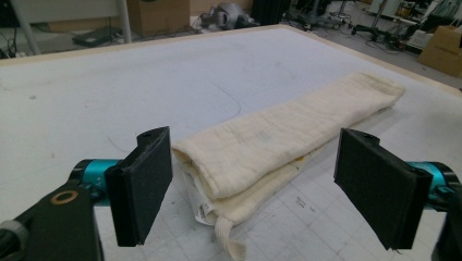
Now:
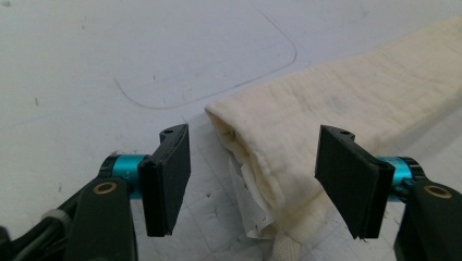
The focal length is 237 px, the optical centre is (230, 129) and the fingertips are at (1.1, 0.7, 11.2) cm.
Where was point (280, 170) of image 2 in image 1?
[215, 174]
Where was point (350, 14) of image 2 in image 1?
[282, 79]
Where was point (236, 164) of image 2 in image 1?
[191, 179]
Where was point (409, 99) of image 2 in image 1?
[312, 127]
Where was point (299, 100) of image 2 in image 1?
[235, 136]
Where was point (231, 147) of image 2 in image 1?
[189, 170]
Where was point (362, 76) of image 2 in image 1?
[282, 117]
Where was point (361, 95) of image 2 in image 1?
[280, 128]
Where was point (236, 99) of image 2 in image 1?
[189, 138]
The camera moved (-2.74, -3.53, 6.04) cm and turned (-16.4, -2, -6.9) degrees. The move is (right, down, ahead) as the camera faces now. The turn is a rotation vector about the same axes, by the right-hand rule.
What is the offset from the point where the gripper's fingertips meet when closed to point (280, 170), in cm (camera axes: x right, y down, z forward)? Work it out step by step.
Match in image 1: (215, 174)
Lens distortion: small
Without the rotation = (215, 174) rotated by (16.4, 2, 6.9) degrees = (222, 104)
Shift in y = 104 - 170 = -66 px
Pixels from centre = 104 - 129 = -25 px
Depth = (focal length * move down - pixels from centre * move ahead) / shift = (237 * (-3.53) - (-25) * 6.04) / (-66) = (-836.61 - (-151)) / (-66) = -685.61 / (-66) = 10.4 cm
Right of the camera = (x - centre x) * depth / focal length = (280 - 230) * 10.4 / 237 = 2.2 cm
Down from the camera = (y - centre y) * depth / focal length = (170 - 129) * 10.4 / 237 = 1.8 cm
Offset = (right, down, depth) - fingertips = (2.2, 1.8, 10.4) - (1.1, 0.7, 11.2) = (1.1, 1.1, -0.8) cm
Would the fingertips close on that exact spot? yes
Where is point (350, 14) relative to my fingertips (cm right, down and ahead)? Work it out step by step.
Match in image 1: (282, 79)
Lens distortion: small
Without the rotation = (282, 79) rotated by (16.4, 2, 6.9) degrees = (308, 9)
Shift in x = 308 - 350 = -42 px
Pixels from centre = 308 - 230 = 78 px
Depth = (focal length * move right - pixels from centre * move ahead) / shift = (237 * (-2.74) - 78 * 6.04) / (-42) = (-649.38 - 471.12) / (-42) = -1120.5 / (-42) = 26.7 cm
Right of the camera ~ 13.7 cm
Down from the camera ~ -13.1 cm
Offset = (right, down, depth) - fingertips = (13.7, -13.1, 26.7) - (1.1, 0.7, 11.2) = (12.6, -13.8, 15.5) cm
Would the fingertips close on that exact spot? no
